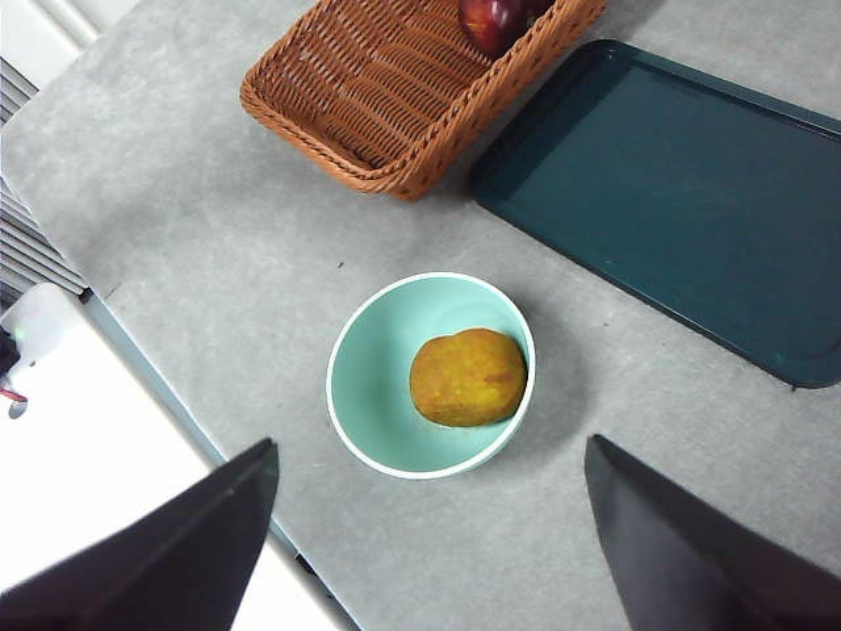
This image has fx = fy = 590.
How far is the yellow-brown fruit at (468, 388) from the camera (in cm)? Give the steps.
Actual span ≈ 5.5 cm
Opposite edges: (468, 329), (468, 426)
Span in pixels = 426 - 329 = 97 px
Distance = focal length * actual span / span in pixels = 590 * 5.5 / 97 = 33.5 cm
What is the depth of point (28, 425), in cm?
46.2
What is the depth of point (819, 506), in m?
0.290
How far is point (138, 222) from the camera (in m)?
0.527
